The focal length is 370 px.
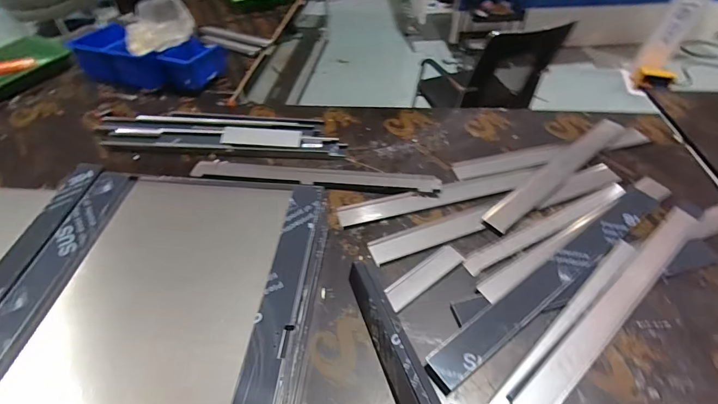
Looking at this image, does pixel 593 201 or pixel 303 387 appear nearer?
pixel 303 387

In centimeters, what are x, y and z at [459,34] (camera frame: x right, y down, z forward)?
(69.7, -116.1, 259.3)

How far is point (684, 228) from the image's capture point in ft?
3.026

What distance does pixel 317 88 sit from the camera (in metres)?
2.525

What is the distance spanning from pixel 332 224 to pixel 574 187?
699 mm

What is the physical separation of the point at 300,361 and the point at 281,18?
5.319ft

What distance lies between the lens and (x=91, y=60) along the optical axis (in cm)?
130.9

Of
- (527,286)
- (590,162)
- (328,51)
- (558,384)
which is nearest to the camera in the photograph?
(558,384)

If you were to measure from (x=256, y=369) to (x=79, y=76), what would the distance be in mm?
1421

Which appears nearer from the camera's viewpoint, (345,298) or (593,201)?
(345,298)

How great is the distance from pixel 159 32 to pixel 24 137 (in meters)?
0.554

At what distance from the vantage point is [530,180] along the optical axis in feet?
3.480

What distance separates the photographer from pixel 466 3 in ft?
8.024

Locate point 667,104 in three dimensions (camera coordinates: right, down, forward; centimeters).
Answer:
(107.0, -33.9, 129.7)

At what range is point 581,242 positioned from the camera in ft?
3.036

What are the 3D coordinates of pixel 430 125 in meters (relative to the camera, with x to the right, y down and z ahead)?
(0.243, -0.260, 1.271)

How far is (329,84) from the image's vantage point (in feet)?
8.349

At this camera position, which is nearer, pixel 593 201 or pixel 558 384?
pixel 558 384

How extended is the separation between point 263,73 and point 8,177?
1.291m

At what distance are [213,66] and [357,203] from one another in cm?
79.3

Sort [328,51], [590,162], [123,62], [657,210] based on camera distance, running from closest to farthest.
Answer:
[657,210] → [590,162] → [123,62] → [328,51]

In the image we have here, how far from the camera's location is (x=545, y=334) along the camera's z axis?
2.615 feet

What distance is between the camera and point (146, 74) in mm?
1320
